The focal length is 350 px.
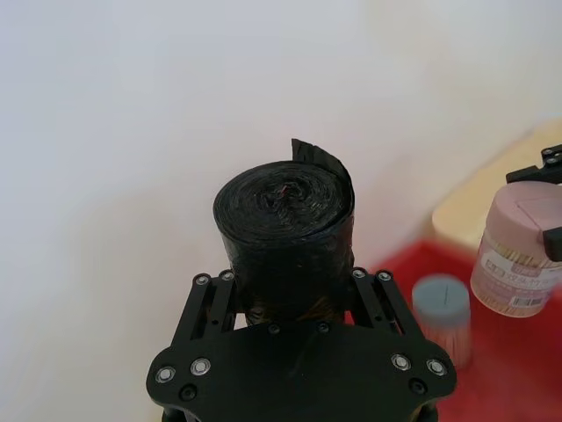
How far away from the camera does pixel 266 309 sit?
0.14 m

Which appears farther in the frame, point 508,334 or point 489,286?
point 508,334

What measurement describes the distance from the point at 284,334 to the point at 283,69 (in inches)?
9.77

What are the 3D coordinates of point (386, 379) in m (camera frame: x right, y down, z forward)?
(0.030, 0.047, 0.097)

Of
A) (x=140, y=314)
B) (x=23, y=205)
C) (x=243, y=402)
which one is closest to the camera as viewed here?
(x=243, y=402)

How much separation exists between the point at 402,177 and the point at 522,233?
243 millimetres

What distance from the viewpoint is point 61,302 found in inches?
9.01

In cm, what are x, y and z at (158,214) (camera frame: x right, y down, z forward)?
(-9.1, 0.2, 25.9)

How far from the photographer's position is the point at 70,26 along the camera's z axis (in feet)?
0.69

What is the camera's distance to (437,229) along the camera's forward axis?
417mm

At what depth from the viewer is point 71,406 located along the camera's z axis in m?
0.24

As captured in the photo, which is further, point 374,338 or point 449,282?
point 449,282

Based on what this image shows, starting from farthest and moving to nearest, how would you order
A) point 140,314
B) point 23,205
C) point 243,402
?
point 140,314 > point 23,205 > point 243,402

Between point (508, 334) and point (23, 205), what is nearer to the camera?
point (23, 205)

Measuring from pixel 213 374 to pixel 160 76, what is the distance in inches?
8.35

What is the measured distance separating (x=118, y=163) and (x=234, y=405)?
195 mm

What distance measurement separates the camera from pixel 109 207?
238 mm

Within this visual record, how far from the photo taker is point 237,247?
0.12 metres

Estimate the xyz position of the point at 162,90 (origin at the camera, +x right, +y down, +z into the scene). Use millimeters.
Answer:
(-84, -87, 245)

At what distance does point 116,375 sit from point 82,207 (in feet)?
0.43

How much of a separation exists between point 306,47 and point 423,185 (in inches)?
9.22

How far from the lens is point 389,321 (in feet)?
0.44

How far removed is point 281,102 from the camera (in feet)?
1.00
